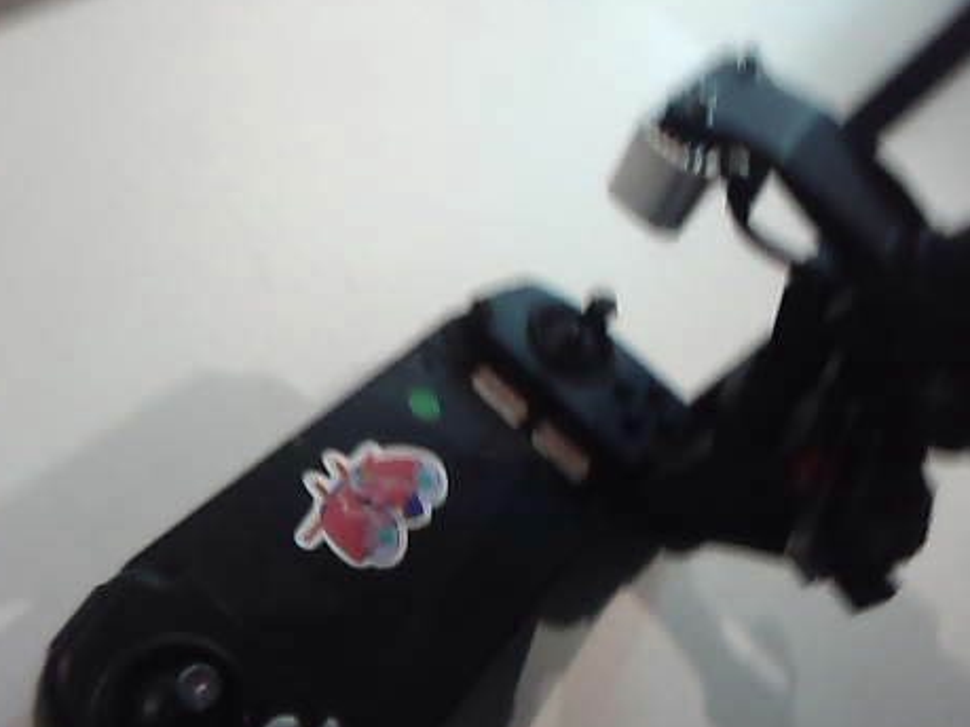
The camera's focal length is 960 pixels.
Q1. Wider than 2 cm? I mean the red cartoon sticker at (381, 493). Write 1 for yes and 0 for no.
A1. 1

